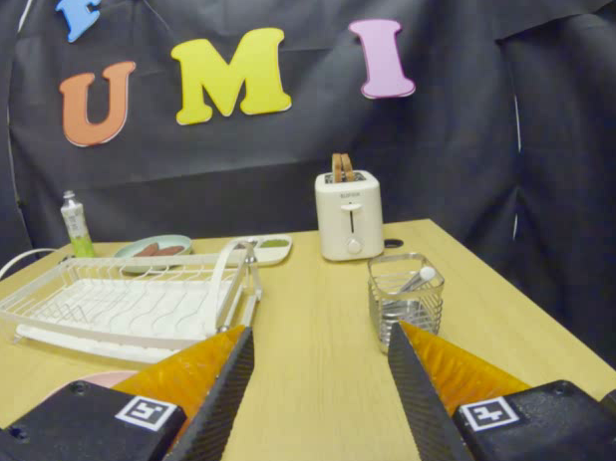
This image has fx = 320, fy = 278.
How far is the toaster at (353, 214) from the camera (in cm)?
59.0
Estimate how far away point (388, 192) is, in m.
0.94
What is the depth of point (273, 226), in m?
0.92
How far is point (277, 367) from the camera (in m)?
0.31
